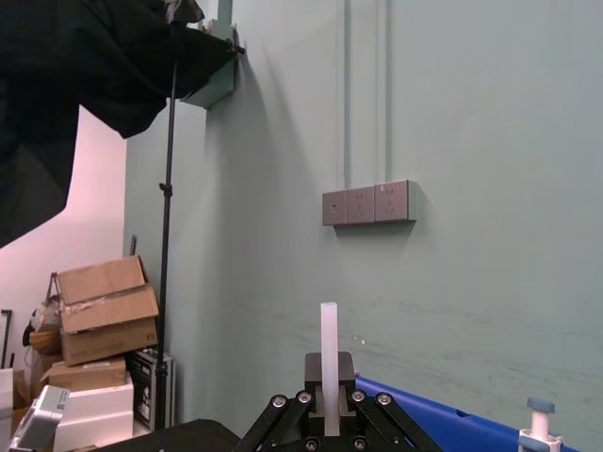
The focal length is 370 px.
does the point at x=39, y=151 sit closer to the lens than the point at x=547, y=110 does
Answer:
no
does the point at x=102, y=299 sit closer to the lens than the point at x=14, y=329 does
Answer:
yes
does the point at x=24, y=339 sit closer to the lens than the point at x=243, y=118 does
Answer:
no
